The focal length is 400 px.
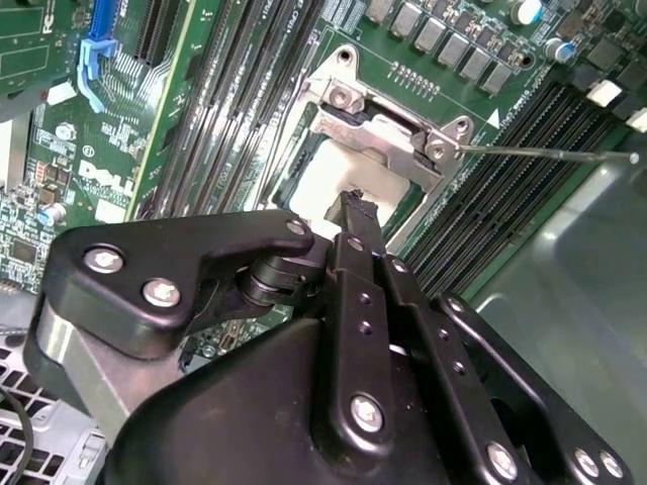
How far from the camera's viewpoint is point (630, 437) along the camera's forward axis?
12.2cm

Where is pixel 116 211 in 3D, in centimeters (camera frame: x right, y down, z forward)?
(-10.0, -1.3, 19.4)

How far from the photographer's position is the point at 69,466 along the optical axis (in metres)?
0.223

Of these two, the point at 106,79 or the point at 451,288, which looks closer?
the point at 106,79

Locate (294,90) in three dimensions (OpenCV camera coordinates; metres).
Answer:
(-0.011, -0.059, 0.160)

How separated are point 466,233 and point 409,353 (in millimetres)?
110

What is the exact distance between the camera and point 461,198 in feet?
0.586

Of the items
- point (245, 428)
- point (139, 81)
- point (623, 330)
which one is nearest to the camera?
point (245, 428)

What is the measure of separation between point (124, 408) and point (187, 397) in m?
0.011

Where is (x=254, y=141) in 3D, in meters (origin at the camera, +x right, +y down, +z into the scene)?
(-0.029, -0.041, 0.171)

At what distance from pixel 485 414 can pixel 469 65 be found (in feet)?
0.406

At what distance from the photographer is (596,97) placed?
14.1cm

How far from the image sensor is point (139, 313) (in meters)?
0.066

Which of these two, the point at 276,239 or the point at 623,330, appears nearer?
the point at 276,239

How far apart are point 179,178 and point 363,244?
0.314 ft

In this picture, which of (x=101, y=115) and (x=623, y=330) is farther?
(x=101, y=115)

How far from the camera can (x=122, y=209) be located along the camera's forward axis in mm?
193

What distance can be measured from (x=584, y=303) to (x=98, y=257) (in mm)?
169

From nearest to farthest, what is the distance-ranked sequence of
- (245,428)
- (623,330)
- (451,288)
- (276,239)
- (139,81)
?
(245,428) < (276,239) < (623,330) < (139,81) < (451,288)

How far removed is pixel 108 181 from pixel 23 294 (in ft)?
0.389

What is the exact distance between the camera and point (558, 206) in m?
0.186

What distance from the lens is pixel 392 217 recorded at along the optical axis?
0.614 ft

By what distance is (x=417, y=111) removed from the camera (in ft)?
0.538
